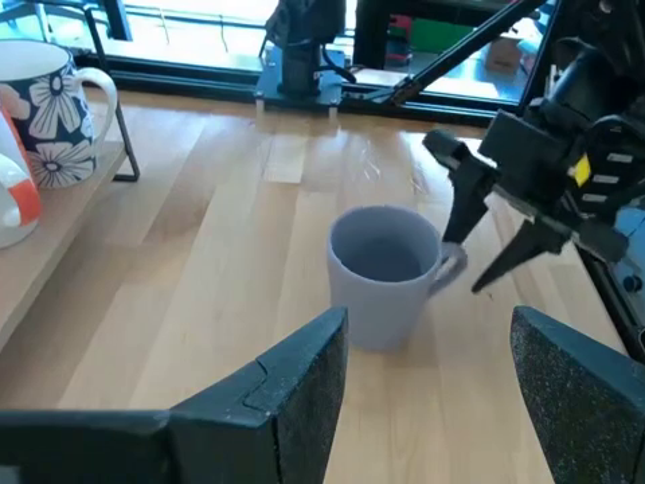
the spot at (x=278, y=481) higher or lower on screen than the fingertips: lower
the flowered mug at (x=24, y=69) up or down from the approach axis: up
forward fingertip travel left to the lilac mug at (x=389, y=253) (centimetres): 25
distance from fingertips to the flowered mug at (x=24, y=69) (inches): 16
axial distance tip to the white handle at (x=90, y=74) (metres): 0.30
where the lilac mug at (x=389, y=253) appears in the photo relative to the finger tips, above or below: above
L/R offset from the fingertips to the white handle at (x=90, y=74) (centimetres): left 27
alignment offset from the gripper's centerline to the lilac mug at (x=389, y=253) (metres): left 0.01, then down 0.08
